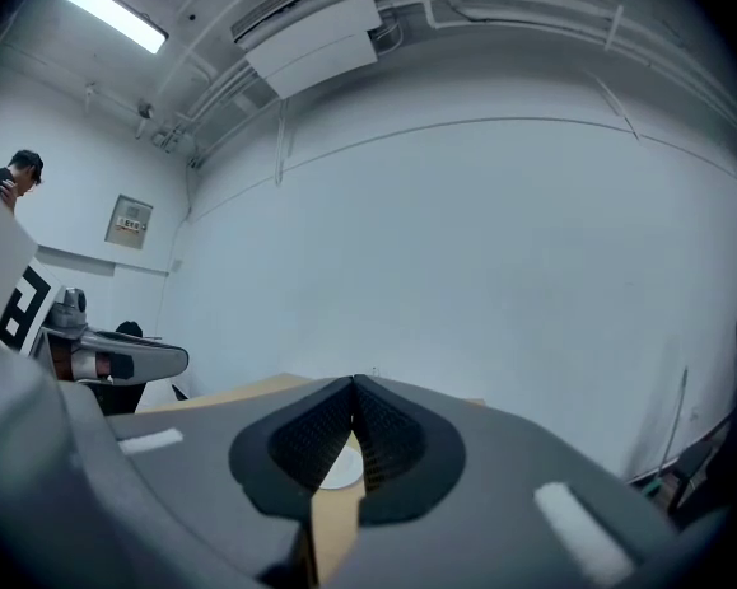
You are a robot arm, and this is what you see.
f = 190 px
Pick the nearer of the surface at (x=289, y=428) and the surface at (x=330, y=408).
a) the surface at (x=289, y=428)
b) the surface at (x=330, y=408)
a)
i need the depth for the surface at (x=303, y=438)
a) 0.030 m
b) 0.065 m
b)
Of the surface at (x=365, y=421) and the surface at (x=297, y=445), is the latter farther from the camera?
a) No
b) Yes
a)
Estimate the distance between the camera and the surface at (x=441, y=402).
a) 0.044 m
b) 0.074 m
b)
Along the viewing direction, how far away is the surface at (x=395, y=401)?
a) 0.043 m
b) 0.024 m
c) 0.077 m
c)
